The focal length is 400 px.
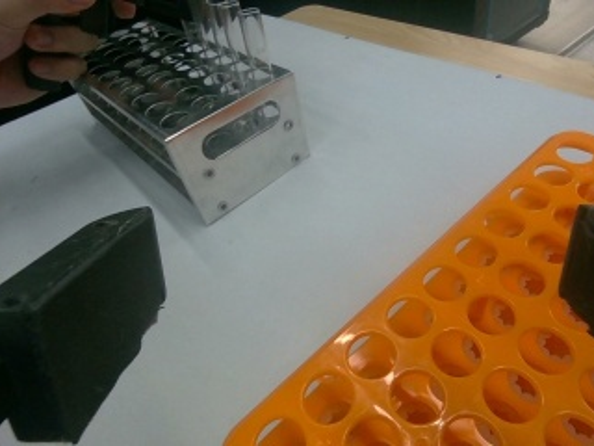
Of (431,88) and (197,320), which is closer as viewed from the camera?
(197,320)

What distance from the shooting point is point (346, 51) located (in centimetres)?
45.8

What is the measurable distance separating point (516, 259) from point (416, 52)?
373 millimetres

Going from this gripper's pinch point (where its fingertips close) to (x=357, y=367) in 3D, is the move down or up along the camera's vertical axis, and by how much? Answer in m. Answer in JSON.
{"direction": "down", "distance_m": 0.049}

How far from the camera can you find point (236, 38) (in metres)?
0.29

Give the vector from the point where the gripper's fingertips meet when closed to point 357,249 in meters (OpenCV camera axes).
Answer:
(0.020, 0.011, 0.142)

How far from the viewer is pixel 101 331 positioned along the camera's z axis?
0.07 meters

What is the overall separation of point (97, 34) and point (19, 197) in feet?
0.54

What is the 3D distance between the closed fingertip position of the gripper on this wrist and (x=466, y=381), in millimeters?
69

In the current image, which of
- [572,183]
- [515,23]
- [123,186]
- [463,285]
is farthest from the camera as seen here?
[515,23]

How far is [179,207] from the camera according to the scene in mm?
320

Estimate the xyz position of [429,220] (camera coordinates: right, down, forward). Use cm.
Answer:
(8.7, -0.2, 25.7)

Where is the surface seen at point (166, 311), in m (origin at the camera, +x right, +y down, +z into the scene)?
(-0.079, 0.054, 0.253)

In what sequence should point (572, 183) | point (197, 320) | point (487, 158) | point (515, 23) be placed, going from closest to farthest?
point (572, 183)
point (197, 320)
point (487, 158)
point (515, 23)

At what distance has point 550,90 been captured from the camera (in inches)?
12.92

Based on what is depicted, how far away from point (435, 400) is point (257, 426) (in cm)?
6.4

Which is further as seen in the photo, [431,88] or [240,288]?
[431,88]

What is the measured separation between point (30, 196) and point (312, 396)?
0.34 m

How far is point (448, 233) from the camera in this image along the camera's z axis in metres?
0.18

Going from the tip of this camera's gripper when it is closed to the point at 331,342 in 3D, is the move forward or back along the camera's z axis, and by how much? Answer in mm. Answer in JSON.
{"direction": "forward", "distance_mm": 49}

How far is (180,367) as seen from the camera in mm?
224

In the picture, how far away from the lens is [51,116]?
481mm

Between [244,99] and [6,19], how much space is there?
15.2 centimetres

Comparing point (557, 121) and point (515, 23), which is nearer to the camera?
point (557, 121)

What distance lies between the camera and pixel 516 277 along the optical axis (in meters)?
0.16

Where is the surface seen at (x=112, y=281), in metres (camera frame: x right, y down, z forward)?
(-0.031, 0.010, 0.072)

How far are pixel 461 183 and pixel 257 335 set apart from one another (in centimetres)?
17.1
